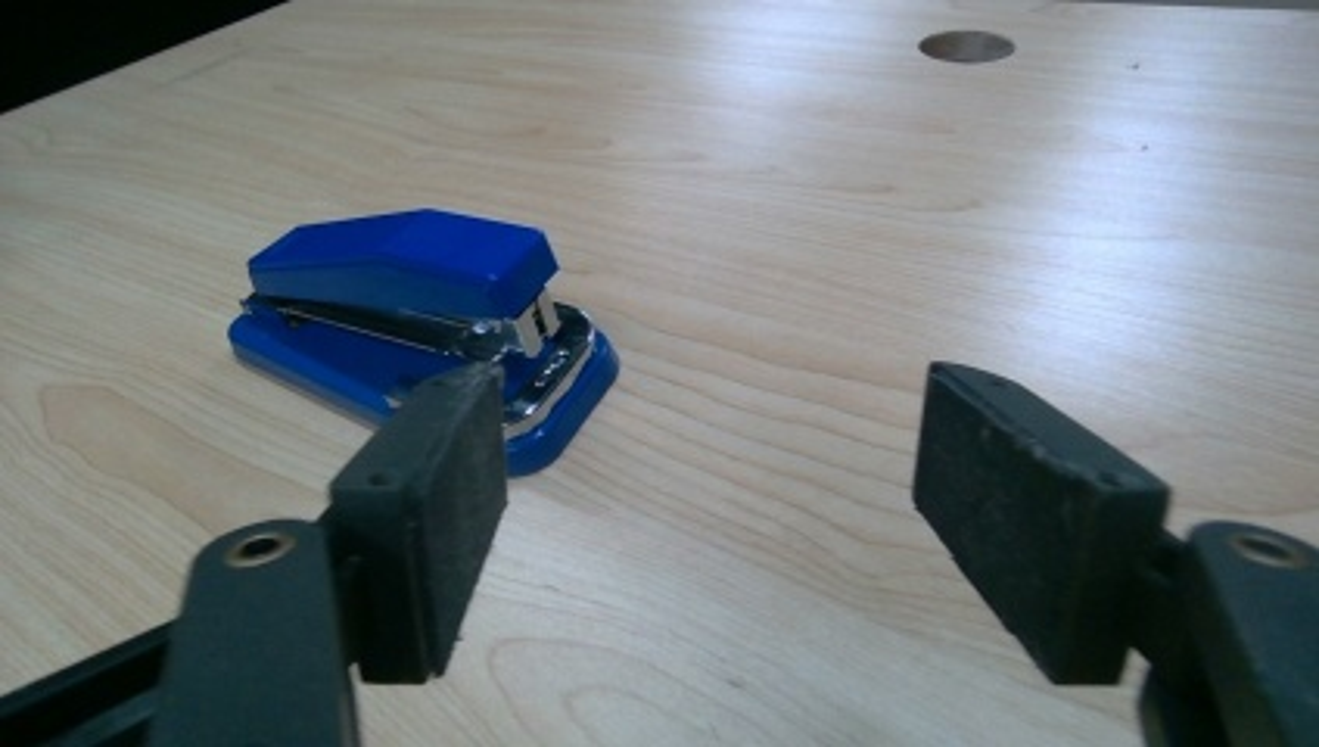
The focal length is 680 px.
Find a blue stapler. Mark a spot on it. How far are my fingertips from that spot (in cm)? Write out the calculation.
Where the fingertips would meet: pixel (711, 412), depth ≈ 11.2 cm
Blue stapler: pixel (396, 297), depth ≈ 18.3 cm
Forward = object depth − fingertip depth = 18.3 − 11.2 = 7.1 cm
Right of the fingertips ≈ -8.0 cm
Down from the fingertips ≈ -2.7 cm
Total distance = √(forward² + right² + down²) = √(7.1² + (-8.0)² + (-2.7)²) = 11.0 cm
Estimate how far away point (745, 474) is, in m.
0.179
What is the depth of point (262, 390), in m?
0.224
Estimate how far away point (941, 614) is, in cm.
14.7
